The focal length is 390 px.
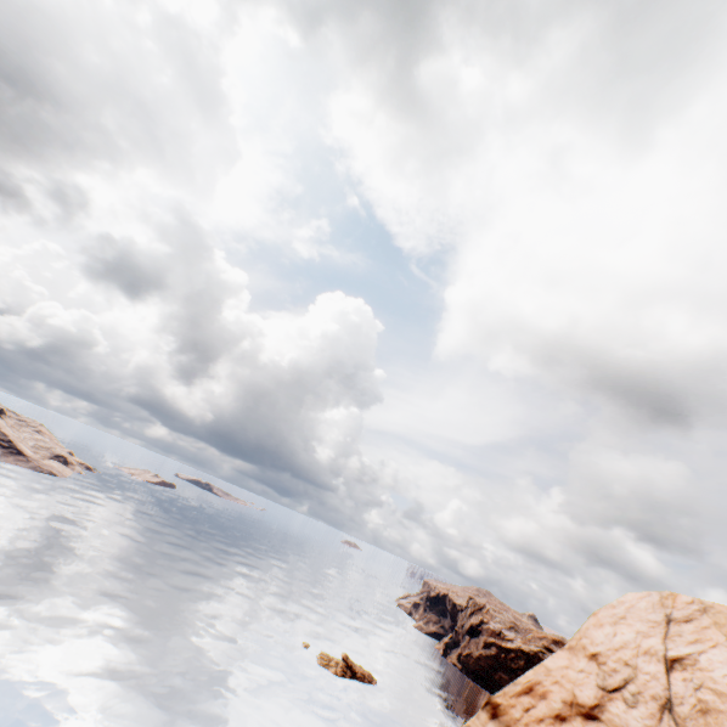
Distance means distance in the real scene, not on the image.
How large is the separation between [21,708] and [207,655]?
22.9 meters

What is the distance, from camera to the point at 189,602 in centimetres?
6441

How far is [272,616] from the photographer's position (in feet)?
243

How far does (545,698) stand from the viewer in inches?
1475

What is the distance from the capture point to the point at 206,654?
164 ft

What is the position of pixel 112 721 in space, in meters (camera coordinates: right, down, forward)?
(-21.13, 30.29, 33.05)

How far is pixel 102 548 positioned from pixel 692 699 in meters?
85.9

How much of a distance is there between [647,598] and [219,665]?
5031cm

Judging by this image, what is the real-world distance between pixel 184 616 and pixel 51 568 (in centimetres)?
1993

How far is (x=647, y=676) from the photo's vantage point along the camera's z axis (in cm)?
3315

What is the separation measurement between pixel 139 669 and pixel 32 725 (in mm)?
13143

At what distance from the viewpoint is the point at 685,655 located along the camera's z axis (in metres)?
32.4

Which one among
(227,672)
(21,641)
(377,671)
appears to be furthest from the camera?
(377,671)

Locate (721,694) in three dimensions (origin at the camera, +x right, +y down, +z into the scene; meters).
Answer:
(26.26, 24.30, 27.75)

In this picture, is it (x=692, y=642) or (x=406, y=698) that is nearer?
(x=692, y=642)

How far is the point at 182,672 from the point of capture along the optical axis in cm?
4412

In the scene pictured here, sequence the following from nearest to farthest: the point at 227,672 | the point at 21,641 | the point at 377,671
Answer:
the point at 21,641
the point at 227,672
the point at 377,671

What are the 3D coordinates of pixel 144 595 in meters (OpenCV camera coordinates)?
(-33.65, 35.75, 60.30)

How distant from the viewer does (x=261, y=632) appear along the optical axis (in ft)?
212

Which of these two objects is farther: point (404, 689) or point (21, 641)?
point (404, 689)

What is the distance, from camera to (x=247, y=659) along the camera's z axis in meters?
53.3

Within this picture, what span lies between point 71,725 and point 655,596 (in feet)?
179
